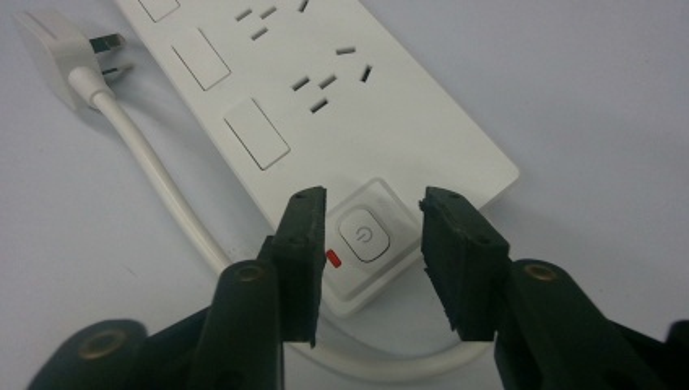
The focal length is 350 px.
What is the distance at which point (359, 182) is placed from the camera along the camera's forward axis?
13.1 centimetres

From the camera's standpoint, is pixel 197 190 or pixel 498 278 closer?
pixel 498 278

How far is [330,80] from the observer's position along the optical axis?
143 millimetres

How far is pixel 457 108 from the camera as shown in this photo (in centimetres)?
13.6

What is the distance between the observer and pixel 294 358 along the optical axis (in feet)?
0.463

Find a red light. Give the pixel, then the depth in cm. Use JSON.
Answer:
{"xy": [333, 260], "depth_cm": 12.3}

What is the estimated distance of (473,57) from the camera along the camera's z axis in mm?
168

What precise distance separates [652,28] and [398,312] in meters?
0.176

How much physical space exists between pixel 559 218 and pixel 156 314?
175mm

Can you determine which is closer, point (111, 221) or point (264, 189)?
point (264, 189)

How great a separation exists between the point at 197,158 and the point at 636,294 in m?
0.194

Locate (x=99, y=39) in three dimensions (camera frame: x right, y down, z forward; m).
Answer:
(-0.113, -0.072, 0.162)

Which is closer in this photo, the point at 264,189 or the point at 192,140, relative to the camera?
the point at 264,189

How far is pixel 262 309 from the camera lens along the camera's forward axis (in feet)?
0.199

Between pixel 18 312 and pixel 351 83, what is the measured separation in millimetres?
177

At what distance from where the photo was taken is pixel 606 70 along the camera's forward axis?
160 millimetres

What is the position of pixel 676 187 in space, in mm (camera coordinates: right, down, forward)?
(137, -3, 145)

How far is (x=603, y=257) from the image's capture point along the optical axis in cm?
14.0

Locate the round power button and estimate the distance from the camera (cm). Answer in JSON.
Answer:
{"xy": [363, 234], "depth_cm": 12.4}
